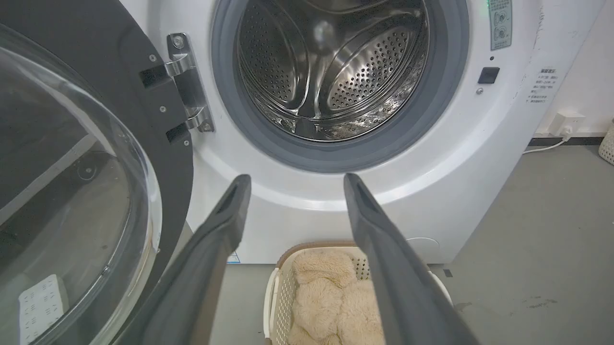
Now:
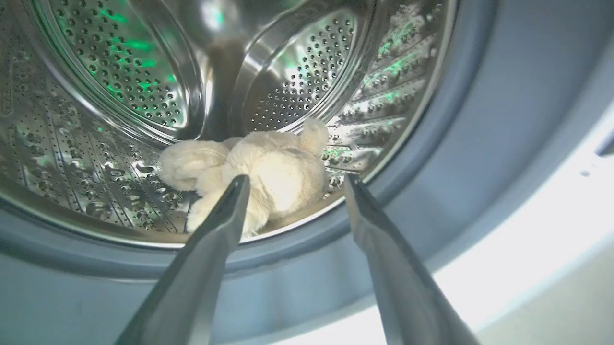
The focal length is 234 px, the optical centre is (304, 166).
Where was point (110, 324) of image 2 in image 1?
[284, 149]
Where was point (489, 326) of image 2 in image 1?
[444, 180]
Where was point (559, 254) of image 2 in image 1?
[469, 135]
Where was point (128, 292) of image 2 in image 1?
[287, 144]
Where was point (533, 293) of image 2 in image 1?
[462, 158]
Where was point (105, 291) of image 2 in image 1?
[281, 141]
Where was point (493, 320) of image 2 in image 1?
[445, 176]
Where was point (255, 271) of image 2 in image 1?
[332, 150]
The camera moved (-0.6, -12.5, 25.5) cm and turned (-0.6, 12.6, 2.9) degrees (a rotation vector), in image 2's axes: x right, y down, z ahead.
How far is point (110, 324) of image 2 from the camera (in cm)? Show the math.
In image 1: (284, 149)
Lens distortion: too large to triangulate
Depth ~ 13.5 cm
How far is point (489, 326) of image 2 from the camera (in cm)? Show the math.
In image 1: (444, 180)
Lens distortion: too large to triangulate
Depth ~ 18.7 cm
